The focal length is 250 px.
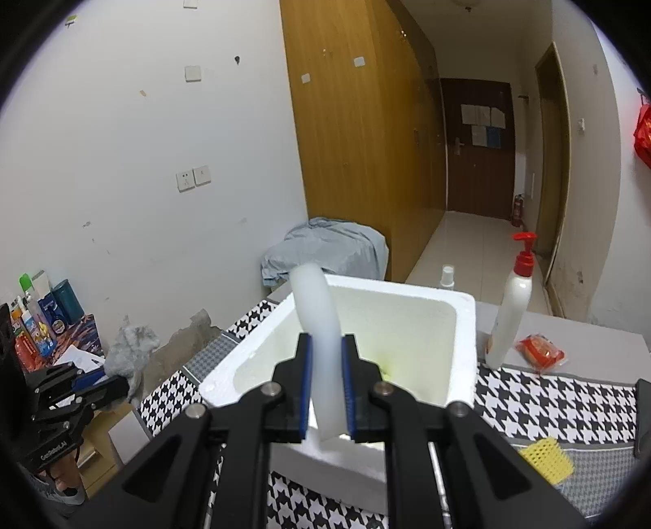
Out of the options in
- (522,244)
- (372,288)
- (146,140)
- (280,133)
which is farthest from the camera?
(522,244)

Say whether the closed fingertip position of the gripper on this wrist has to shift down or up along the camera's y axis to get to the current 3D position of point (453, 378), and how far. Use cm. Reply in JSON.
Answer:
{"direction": "down", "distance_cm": 2.7}

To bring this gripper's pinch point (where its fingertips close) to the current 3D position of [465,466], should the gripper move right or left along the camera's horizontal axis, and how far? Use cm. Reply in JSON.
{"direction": "right", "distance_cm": 3.4}

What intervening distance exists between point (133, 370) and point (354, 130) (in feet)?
4.65

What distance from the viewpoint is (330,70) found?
1.06 m

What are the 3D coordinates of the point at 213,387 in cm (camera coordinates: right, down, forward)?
(-7.9, 7.8, 15.0)

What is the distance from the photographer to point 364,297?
9.52 inches

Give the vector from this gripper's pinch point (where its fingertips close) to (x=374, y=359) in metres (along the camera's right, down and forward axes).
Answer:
(0.056, 0.061, 0.149)

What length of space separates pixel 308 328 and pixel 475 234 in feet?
10.13

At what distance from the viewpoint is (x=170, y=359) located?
0.99 m

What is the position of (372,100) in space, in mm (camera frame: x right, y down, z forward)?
(244, -927, 1058)

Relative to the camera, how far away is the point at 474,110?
241.3 centimetres

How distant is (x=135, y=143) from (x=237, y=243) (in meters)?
0.73

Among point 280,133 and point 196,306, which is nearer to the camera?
point 196,306

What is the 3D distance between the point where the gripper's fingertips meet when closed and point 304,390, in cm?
4.9

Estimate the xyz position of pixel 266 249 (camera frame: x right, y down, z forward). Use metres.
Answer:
(-0.349, -0.159, 1.422)

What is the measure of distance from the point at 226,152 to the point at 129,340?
1.18 m

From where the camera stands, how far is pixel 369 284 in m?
0.24

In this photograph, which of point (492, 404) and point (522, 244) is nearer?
point (492, 404)

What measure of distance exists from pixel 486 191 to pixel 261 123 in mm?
3226

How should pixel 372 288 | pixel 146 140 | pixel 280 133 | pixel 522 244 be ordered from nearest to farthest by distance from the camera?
pixel 372 288, pixel 146 140, pixel 280 133, pixel 522 244

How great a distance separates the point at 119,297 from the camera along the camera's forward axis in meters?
0.75

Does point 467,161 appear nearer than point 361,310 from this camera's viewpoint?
No

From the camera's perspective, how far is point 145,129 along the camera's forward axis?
0.68 meters

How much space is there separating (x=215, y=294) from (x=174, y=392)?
91.3 cm

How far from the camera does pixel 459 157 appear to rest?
291.3cm

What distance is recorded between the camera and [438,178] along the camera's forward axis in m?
2.62
